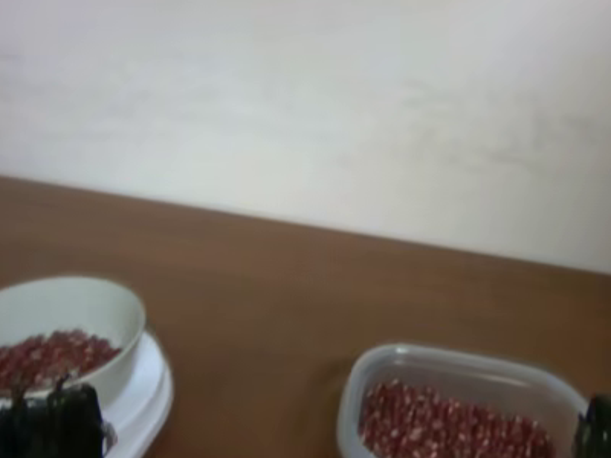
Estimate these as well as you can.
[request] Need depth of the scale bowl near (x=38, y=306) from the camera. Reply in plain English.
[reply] 14.9 inches, roughly.
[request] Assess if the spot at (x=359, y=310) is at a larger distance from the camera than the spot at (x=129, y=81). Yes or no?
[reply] No.
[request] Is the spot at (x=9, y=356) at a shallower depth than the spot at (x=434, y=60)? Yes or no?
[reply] Yes.
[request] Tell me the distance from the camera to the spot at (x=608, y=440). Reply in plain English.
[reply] 3.2 inches, roughly.
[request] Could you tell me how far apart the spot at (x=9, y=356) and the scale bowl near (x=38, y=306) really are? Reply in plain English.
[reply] Looks like 1.5 inches.
